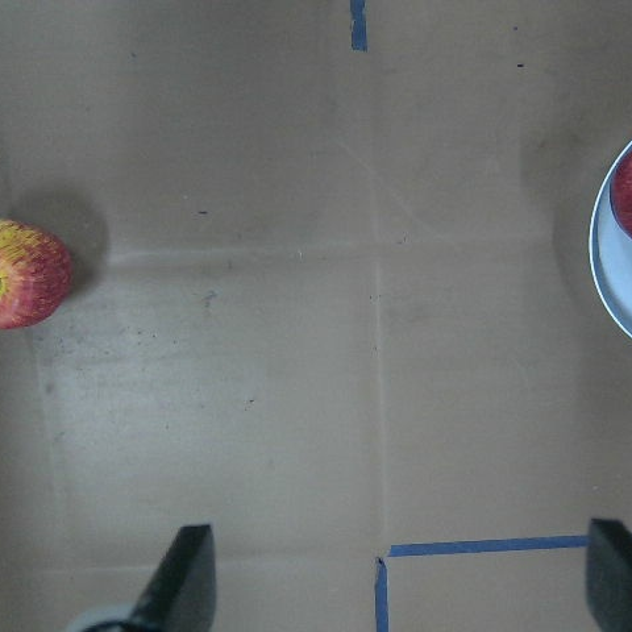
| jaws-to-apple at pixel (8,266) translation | Left by 8.9in; up by 2.6in; forward by 8.7in |
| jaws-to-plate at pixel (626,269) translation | Right by 7.1in; up by 2.5in; forward by 11.1in |
